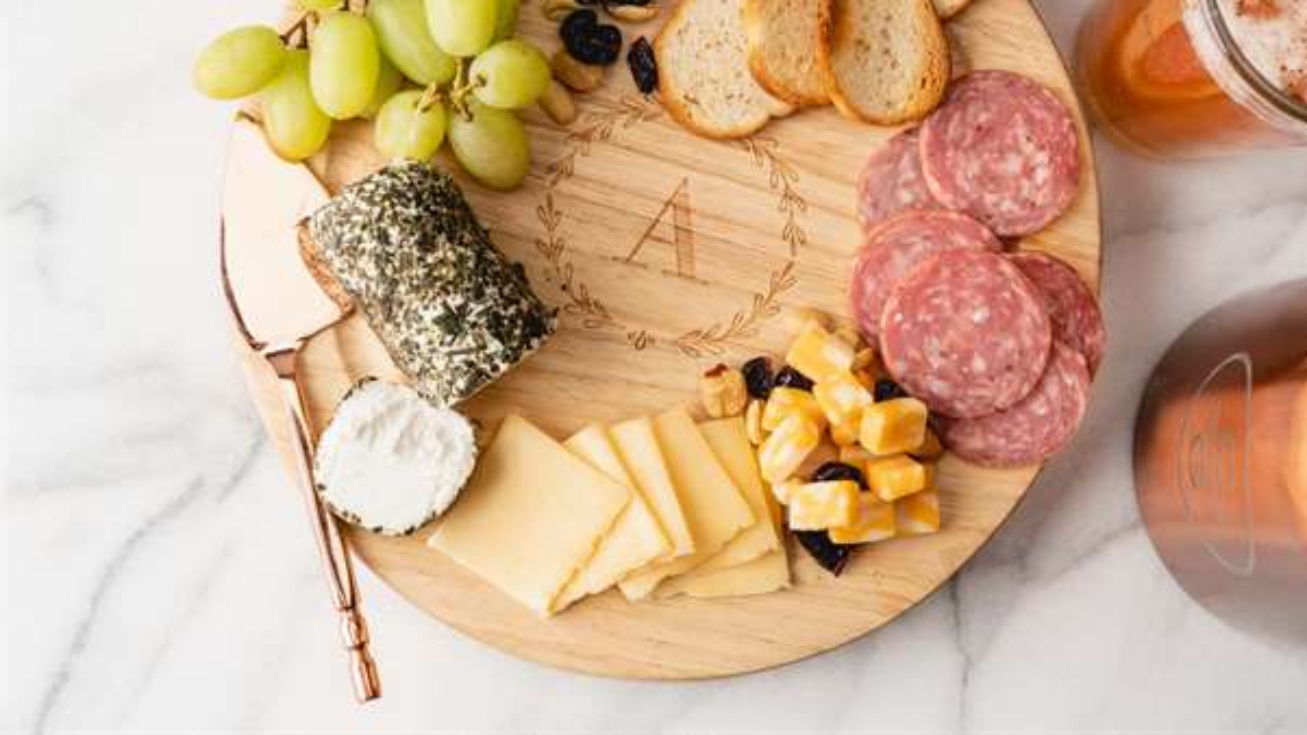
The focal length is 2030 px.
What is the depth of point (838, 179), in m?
0.663
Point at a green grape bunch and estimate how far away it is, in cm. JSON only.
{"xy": [414, 5], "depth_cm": 62.9}
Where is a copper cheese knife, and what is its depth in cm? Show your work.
Location: (285, 331)
Endpoints: (242, 114), (364, 701)
Size in the image = sqrt((364 - 242)**2 + (701 - 114)**2) = 600 px
True size ~ 18.8 cm
Depth = focal length * true size / size in the image = 2030 * 18.8 / 600 = 63.6 cm
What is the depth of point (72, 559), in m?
0.686
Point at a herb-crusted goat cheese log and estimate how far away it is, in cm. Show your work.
Location: (427, 279)
Endpoints: (344, 188), (509, 368)
Size in the image = sqrt((509 - 344)**2 + (368 - 188)**2) = 244 px
True size ~ 7.4 cm
Depth = focal length * true size / size in the image = 2030 * 7.4 / 244 = 61.6 cm
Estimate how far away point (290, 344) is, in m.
0.635
